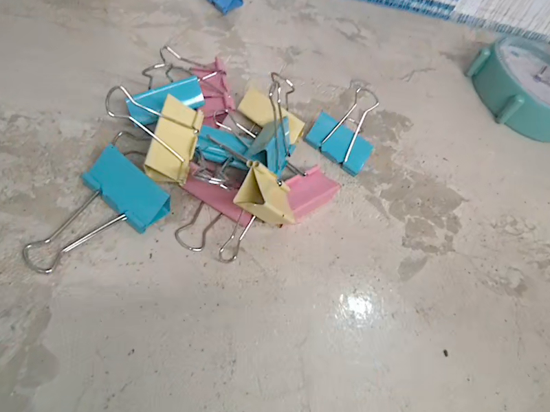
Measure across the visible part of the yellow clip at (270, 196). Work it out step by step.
Real size ≈ 3.6 cm
Edge pixels: (244, 181), (292, 210)
Size in the image = sqrt((292 - 244)^2 + (210 - 181)^2) = 56 px
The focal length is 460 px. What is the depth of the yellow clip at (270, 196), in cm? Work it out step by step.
Depth = focal length * real size / size in the image = 460 * 3.6 / 56 = 29.6 cm
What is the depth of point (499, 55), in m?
0.506
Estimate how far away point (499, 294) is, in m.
0.354
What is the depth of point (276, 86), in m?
0.405
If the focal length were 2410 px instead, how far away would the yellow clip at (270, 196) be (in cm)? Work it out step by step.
Depth = focal length * real size / size in the image = 2410 * 3.6 / 56 = 154.9 cm
